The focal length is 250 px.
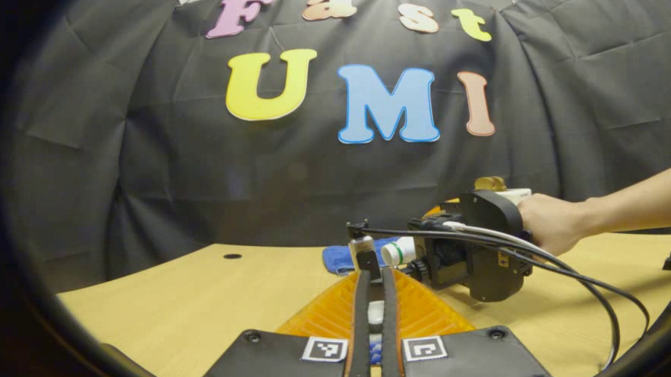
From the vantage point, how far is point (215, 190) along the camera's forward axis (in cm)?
78.5

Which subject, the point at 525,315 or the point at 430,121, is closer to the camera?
the point at 525,315

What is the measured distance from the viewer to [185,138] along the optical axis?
76.5 cm

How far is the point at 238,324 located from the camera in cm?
30.0

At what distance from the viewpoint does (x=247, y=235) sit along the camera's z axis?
806mm

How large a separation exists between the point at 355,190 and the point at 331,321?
72.7 centimetres

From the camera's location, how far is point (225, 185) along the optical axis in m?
0.786

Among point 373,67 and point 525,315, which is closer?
point 525,315

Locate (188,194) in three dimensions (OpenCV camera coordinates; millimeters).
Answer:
(-540, 39, 778)

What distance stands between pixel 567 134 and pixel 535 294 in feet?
2.600

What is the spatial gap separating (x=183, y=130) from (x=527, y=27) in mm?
1665

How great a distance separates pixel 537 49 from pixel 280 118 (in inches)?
47.57

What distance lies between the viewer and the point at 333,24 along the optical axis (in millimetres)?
788

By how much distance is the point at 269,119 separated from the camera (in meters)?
0.783

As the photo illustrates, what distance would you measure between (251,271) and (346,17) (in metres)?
1.085

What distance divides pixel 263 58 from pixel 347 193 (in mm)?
649

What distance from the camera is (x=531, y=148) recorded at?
75.4cm

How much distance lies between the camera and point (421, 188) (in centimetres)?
81.2

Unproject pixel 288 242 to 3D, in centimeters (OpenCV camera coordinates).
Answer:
(-16.5, 20.9, 81.2)

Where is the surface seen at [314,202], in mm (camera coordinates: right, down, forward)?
(-71, 54, 805)
